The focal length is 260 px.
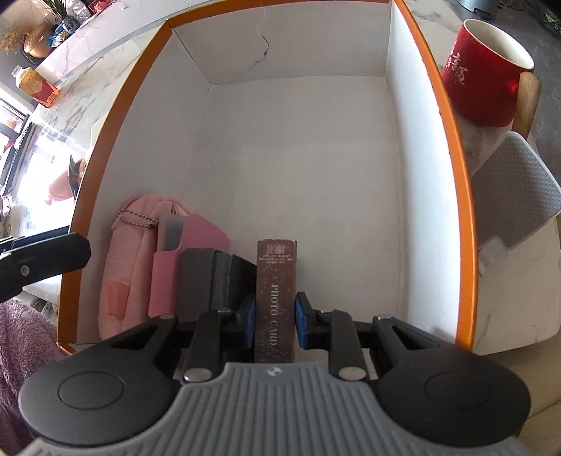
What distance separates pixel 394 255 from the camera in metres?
0.194

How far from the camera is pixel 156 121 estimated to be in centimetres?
19.6

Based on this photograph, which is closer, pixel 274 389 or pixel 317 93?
pixel 274 389

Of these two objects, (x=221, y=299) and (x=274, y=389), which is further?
(x=221, y=299)

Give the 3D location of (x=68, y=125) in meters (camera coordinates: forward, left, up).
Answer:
(0.367, 0.423, 0.228)

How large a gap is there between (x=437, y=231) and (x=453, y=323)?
52 millimetres

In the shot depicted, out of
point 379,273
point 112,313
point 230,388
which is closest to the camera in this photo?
point 230,388

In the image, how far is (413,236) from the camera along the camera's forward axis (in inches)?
6.93

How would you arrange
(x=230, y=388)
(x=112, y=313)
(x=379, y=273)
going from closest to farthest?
1. (x=230, y=388)
2. (x=112, y=313)
3. (x=379, y=273)

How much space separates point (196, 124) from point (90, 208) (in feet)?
0.532

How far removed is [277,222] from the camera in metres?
0.219

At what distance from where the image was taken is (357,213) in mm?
208

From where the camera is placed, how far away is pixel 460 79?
0.173m

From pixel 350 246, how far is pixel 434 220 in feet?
0.270

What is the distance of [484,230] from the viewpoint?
15.5cm

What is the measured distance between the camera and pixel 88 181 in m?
0.139

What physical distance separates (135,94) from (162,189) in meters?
0.088

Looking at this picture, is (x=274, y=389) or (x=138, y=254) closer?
(x=274, y=389)

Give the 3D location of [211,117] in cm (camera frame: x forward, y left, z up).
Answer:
(26.5, 7.3, 13.4)

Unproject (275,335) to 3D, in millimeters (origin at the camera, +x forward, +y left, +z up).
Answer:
(120, 1, -46)

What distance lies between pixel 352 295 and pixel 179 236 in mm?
132

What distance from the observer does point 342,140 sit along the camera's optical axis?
0.227 m

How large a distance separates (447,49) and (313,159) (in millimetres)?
271
